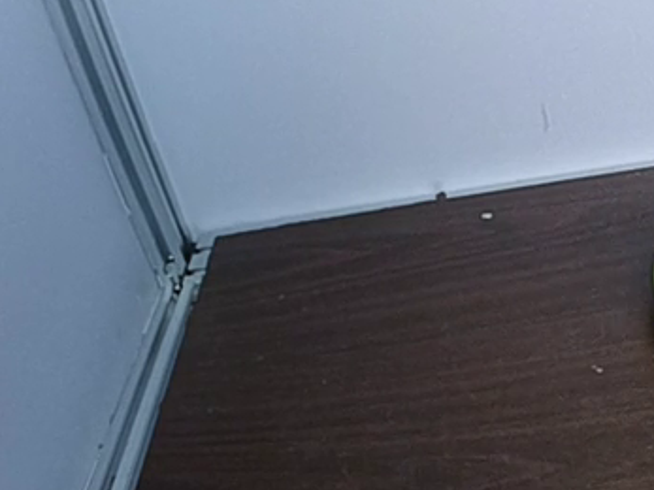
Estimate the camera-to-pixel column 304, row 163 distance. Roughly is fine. Depth: 49 cm.
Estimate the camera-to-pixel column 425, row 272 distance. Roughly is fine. Depth: 40 cm.
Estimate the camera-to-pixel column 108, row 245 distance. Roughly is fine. Depth: 44 cm.
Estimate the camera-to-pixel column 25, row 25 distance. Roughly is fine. Depth: 37 cm.
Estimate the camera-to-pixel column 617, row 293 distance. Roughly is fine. Depth: 34 cm.
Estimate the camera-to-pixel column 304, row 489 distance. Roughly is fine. Depth: 28 cm.
